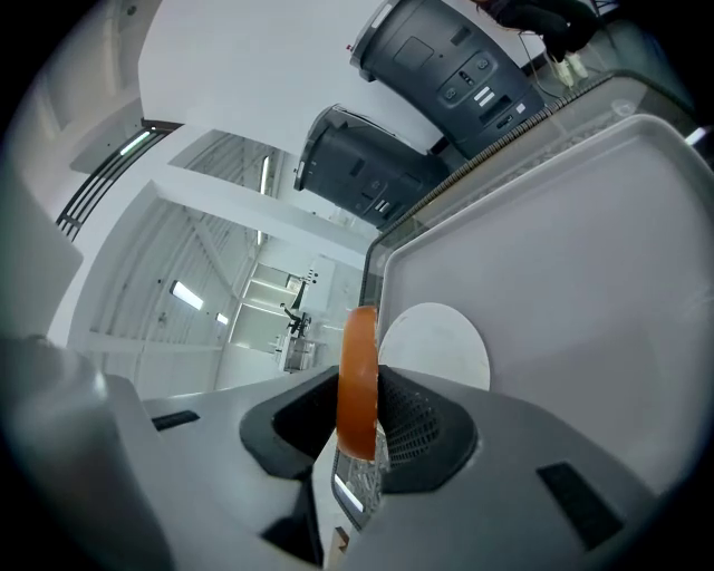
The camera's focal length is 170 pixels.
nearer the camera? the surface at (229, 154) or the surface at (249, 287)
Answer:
surface at (229, 154)
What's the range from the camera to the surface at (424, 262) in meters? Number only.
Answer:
0.23
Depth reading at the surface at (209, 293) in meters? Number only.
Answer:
3.21
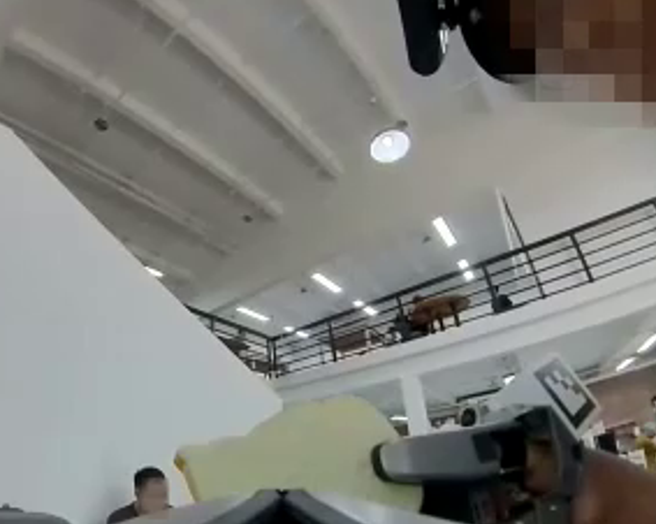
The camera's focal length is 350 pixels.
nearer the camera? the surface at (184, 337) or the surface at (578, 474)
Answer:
surface at (578, 474)
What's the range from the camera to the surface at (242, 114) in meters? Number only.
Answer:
5.41
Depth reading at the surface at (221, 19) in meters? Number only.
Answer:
4.21
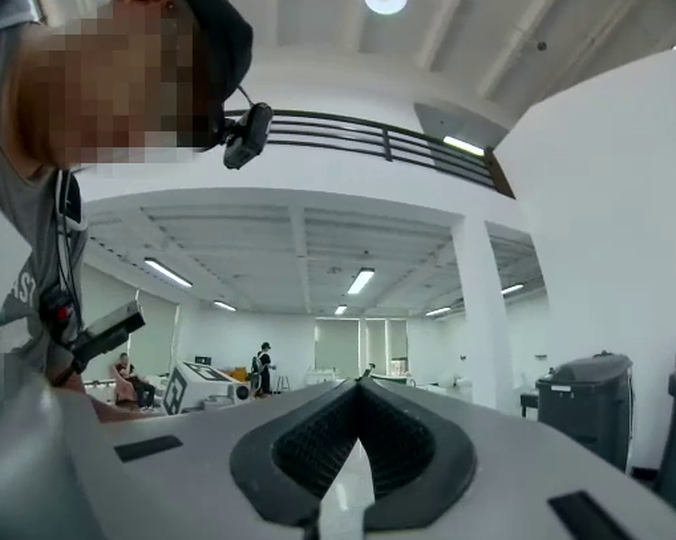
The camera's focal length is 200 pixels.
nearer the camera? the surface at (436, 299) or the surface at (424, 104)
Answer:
surface at (424, 104)
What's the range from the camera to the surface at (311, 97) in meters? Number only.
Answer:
2.38
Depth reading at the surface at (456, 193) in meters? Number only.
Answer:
1.59
